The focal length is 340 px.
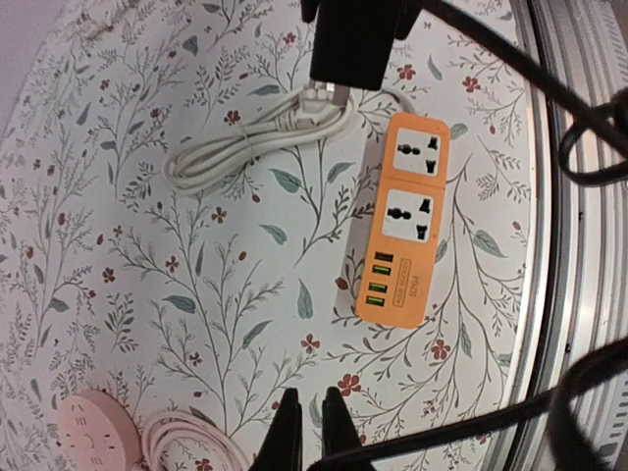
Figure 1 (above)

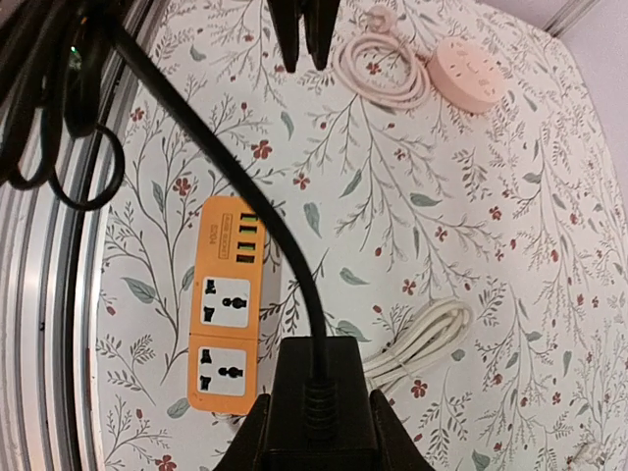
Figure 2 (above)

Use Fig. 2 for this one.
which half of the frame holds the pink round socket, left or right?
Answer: Right
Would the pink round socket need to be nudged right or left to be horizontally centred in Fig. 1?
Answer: Right
